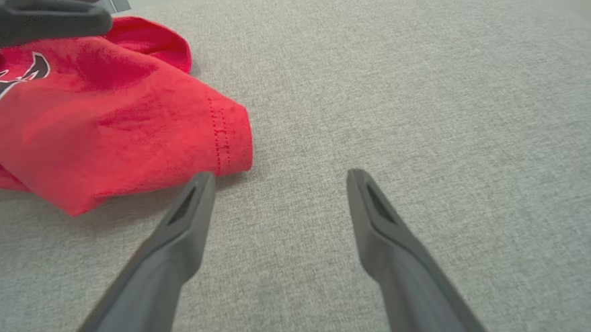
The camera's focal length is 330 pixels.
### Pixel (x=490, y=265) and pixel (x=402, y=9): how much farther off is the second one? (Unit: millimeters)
143 mm

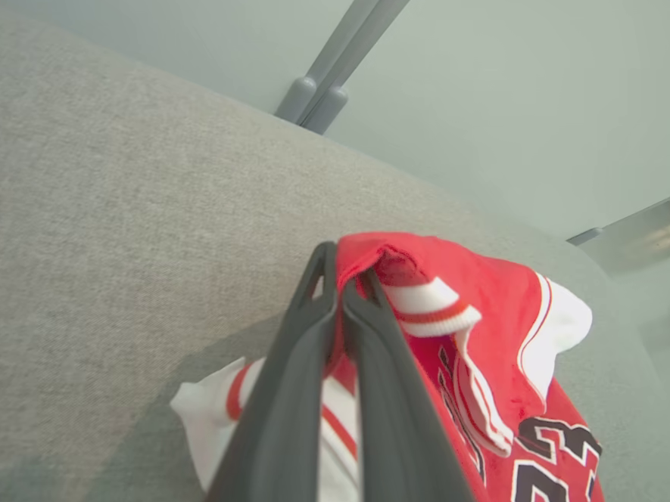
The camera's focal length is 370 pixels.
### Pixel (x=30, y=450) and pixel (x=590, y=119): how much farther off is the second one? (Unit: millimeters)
588 mm

